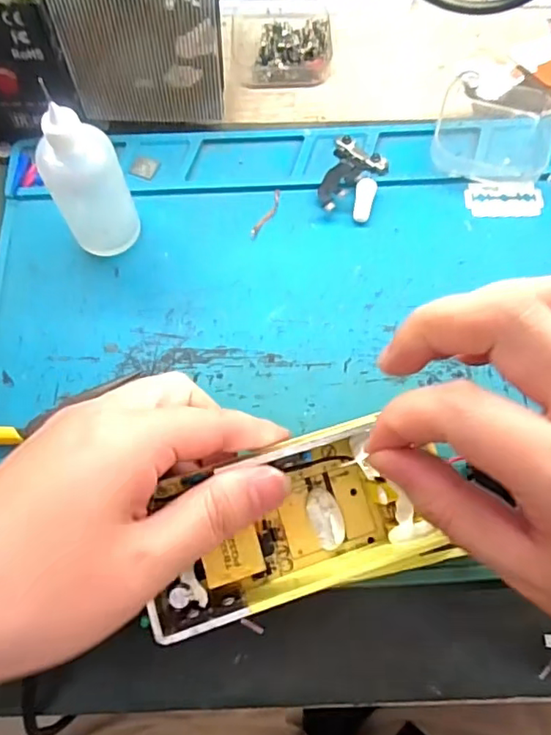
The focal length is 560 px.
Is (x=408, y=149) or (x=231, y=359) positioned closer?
(x=231, y=359)

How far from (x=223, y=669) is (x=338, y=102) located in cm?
31.4

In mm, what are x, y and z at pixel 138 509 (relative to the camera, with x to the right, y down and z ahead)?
(-45, 47, 184)

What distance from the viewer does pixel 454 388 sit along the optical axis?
0.559 ft

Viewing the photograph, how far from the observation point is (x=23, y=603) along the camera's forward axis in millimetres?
156

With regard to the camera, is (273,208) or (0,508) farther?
(273,208)

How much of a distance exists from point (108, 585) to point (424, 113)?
12.29 inches

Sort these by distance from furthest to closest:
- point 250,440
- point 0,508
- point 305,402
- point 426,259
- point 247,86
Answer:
point 247,86 → point 426,259 → point 305,402 → point 250,440 → point 0,508

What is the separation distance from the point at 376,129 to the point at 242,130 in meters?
0.079

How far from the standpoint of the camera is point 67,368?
0.896 ft

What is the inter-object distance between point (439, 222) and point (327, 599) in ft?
0.663

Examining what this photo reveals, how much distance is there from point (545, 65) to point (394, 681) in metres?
0.365

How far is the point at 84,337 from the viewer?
11.02 inches

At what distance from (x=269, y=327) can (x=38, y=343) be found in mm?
115

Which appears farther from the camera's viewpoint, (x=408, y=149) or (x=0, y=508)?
(x=408, y=149)

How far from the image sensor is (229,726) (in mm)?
392

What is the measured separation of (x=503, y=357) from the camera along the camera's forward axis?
0.551 ft

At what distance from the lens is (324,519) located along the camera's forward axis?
23.4 cm

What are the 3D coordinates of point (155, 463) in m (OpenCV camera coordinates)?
(-0.040, 0.032, 0.185)

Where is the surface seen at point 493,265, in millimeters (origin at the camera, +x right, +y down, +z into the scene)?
(116, -54, 297)

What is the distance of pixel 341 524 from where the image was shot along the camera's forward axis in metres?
0.236

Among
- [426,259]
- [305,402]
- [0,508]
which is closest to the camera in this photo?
[0,508]

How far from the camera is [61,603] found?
15.9 cm
